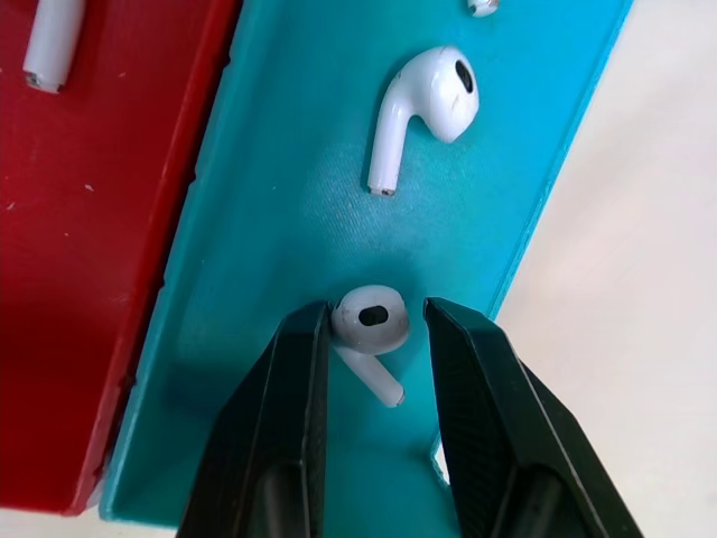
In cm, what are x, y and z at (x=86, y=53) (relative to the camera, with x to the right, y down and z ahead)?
(-5.2, -4.2, 8.5)

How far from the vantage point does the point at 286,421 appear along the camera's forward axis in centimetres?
6.0

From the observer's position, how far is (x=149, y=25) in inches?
3.30

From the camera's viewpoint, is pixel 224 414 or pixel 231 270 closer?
pixel 224 414

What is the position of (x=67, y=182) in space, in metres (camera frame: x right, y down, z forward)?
(-0.059, -0.018, 0.091)

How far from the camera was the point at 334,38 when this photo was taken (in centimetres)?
9.2

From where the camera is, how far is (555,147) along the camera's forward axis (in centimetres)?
11.4

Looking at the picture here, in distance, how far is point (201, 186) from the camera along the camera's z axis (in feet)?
0.263

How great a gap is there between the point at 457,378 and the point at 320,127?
0.195 feet

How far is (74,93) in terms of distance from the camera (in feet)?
0.284

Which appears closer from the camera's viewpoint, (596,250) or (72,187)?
(72,187)

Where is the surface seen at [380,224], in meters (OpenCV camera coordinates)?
(0.007, -0.010, 0.107)

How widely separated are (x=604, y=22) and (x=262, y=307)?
0.360 feet

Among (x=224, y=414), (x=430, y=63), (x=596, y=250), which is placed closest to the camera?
(x=224, y=414)

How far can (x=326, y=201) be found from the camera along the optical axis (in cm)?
10.2

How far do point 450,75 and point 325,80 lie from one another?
0.026m

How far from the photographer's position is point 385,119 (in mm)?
94

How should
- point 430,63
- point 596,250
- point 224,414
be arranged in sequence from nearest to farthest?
point 224,414 → point 430,63 → point 596,250

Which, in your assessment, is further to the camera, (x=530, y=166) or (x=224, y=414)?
(x=530, y=166)

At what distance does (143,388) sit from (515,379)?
6.6cm

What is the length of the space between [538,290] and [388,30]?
3.28 inches

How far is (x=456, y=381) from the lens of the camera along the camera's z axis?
7.7cm
